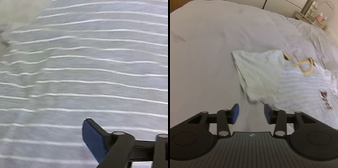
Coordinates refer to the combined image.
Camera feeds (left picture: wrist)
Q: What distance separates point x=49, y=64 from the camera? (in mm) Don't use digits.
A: Two hundred forty-three millimetres
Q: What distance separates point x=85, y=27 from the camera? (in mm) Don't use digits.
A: Two hundred eighty-three millimetres
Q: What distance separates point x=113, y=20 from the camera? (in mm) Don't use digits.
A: Two hundred ninety millimetres
